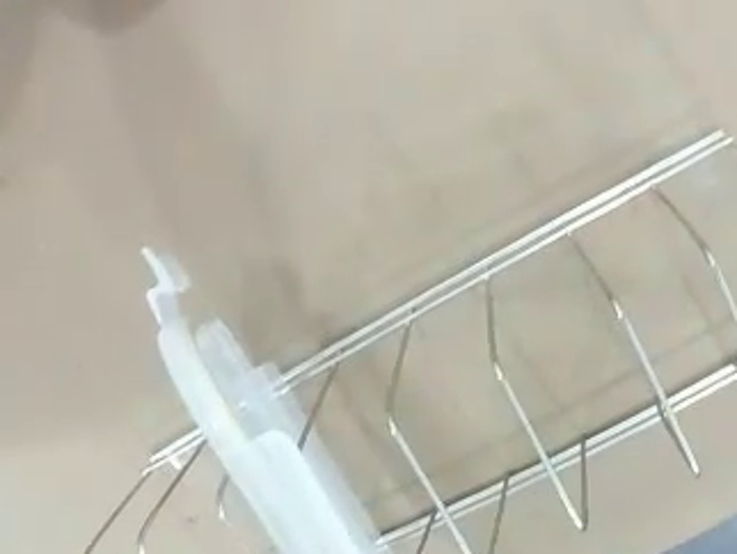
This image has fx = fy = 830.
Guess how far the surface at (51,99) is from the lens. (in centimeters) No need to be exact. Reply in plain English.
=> Around 36 cm.
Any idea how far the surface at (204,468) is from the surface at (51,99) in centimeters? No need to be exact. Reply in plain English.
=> About 19 cm.
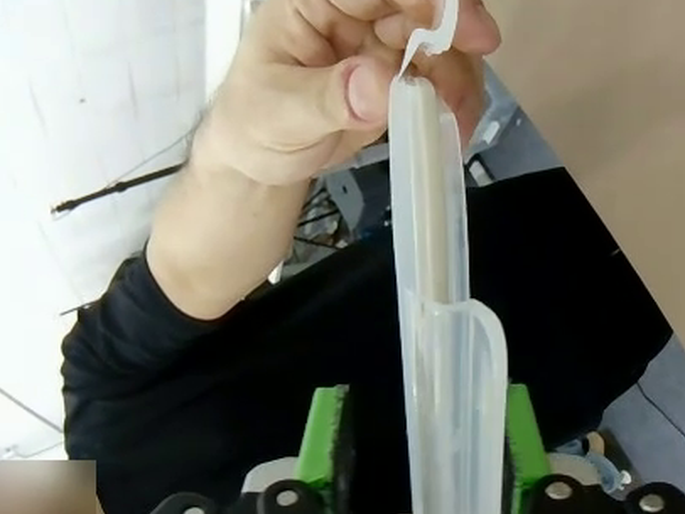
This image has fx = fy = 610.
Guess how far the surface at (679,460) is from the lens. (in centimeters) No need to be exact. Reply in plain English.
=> Around 177 cm.
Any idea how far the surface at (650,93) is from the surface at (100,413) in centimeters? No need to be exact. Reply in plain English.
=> About 58 cm.
